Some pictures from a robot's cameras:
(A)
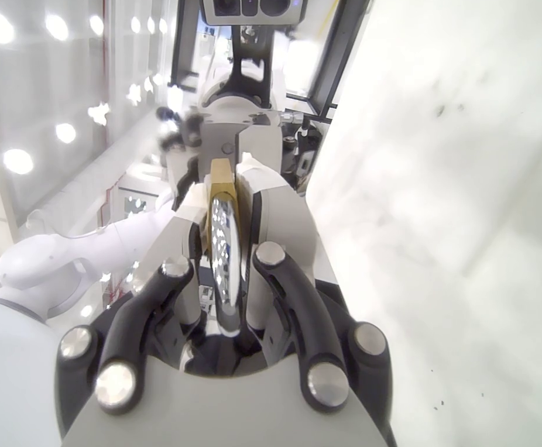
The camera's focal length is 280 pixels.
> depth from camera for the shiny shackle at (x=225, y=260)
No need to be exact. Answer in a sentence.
The z-distance from the camera to the shiny shackle at (x=225, y=260) is 10 centimetres.
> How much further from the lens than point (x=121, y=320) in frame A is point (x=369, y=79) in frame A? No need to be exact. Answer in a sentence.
Subtracting the depth of point (x=121, y=320) in frame A from that of point (x=369, y=79) in frame A gives 36 centimetres.
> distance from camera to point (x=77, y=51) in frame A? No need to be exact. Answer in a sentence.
The depth of point (x=77, y=51) in frame A is 359 centimetres.
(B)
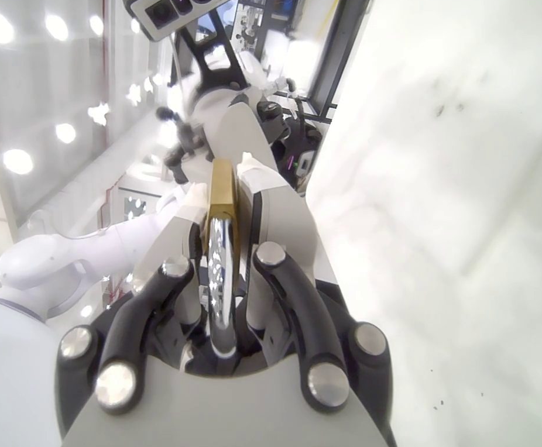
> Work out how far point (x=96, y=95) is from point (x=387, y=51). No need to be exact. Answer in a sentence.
Going straight from point (x=96, y=95) to point (x=387, y=51) covers 544 centimetres.
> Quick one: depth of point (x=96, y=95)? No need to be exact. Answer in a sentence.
In this image, the depth of point (x=96, y=95) is roughly 430 centimetres.
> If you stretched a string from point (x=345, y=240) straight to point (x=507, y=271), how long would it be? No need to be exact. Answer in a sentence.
As the crow flies, point (x=345, y=240) to point (x=507, y=271) is 23 centimetres.
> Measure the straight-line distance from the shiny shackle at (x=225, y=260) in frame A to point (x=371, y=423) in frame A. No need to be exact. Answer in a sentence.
Going straight from the shiny shackle at (x=225, y=260) in frame A to point (x=371, y=423) in frame A covers 6 centimetres.
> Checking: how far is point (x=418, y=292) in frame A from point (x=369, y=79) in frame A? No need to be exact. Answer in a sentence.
The Euclidean distance from point (x=418, y=292) in frame A to point (x=369, y=79) in frame A measures 32 centimetres.
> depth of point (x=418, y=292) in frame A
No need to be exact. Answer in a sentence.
The z-distance from the camera to point (x=418, y=292) in frame A is 28 centimetres.
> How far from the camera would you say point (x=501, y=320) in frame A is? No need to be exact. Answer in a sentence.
The image puts point (x=501, y=320) in frame A at a depth of 20 centimetres.
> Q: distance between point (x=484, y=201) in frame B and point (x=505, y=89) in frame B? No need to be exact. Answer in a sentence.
Point (x=484, y=201) in frame B and point (x=505, y=89) in frame B are 8 centimetres apart.
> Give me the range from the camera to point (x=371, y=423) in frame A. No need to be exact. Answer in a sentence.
In camera coordinates, point (x=371, y=423) in frame A has a depth of 6 centimetres.
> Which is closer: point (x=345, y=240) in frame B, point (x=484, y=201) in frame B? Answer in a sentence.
Of point (x=345, y=240) in frame B and point (x=484, y=201) in frame B, the shallower in depth is point (x=484, y=201) in frame B.
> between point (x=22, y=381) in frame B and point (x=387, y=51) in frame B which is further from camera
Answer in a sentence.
Of point (x=22, y=381) in frame B and point (x=387, y=51) in frame B, the more distant from the viewpoint is point (x=387, y=51) in frame B.
